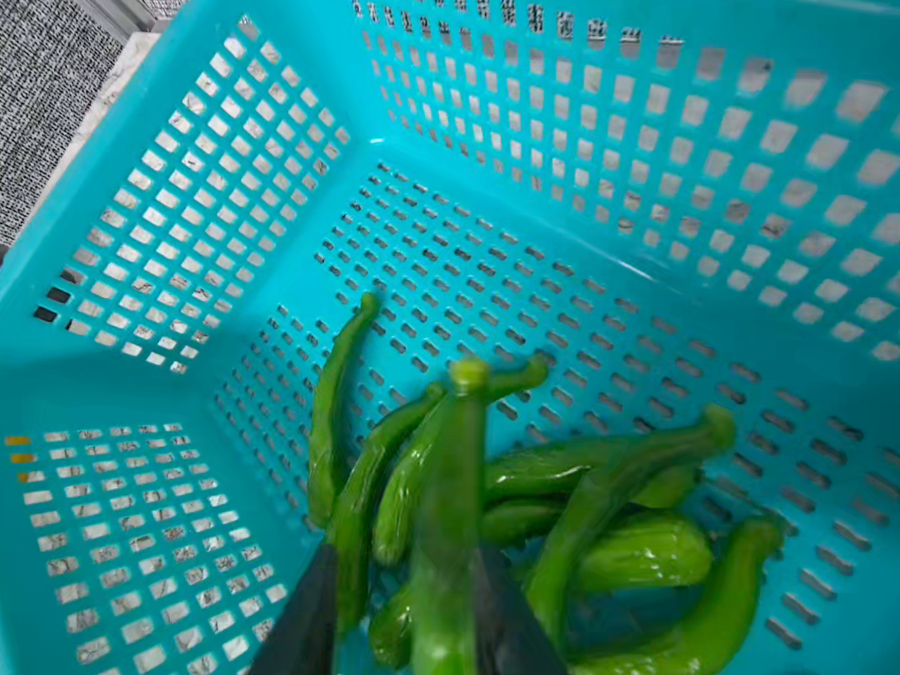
The axial distance from the jaws to the basket at pixel (676, 147) is 8.7 cm.
You point straight at the basket at pixel (676, 147) after moving 8.6 cm to the right and 7.2 cm up.
